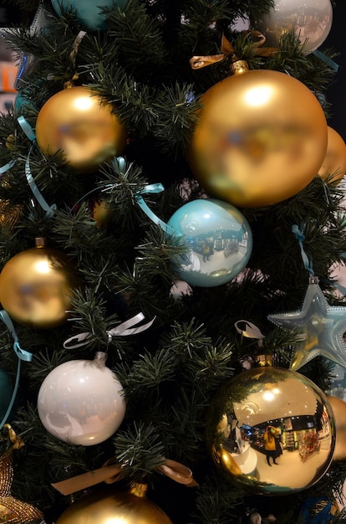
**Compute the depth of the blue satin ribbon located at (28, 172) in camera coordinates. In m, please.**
Approximately 0.74 m.

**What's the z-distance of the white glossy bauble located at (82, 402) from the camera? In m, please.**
Approximately 0.69 m.

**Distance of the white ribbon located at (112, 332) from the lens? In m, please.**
Approximately 0.72 m.

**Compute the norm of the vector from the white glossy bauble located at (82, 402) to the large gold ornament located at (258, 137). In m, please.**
Approximately 0.28 m.

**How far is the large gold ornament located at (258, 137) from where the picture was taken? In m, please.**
Approximately 0.69 m.

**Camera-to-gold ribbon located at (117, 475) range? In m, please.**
Approximately 0.72 m.

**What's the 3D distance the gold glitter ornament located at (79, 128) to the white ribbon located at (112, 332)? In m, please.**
Approximately 0.19 m.

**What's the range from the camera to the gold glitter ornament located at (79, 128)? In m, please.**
Approximately 0.72 m.

